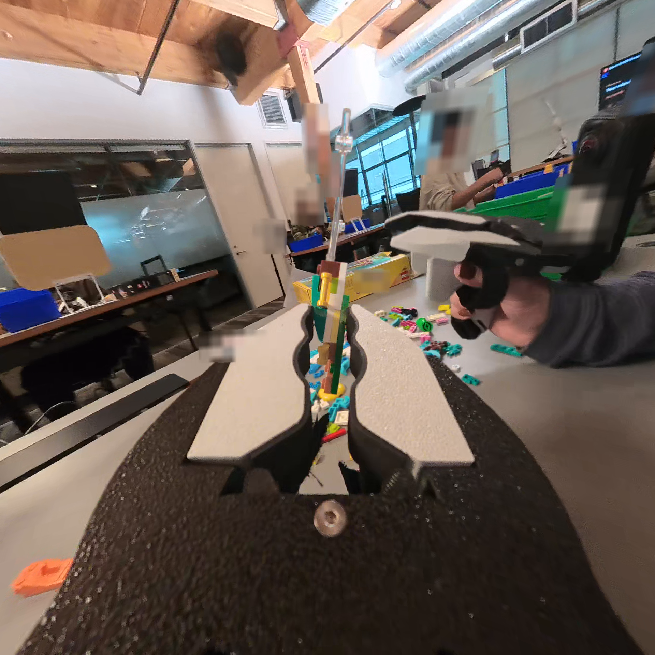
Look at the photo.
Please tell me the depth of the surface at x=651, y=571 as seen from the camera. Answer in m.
0.119 meters.
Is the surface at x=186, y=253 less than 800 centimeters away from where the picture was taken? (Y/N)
Y.
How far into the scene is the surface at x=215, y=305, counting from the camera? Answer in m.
4.024 meters.
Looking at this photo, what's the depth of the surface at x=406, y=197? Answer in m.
2.138 meters.
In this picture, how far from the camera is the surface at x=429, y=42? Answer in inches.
149.7 inches.
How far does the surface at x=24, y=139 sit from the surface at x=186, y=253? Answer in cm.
167.0 centimeters.
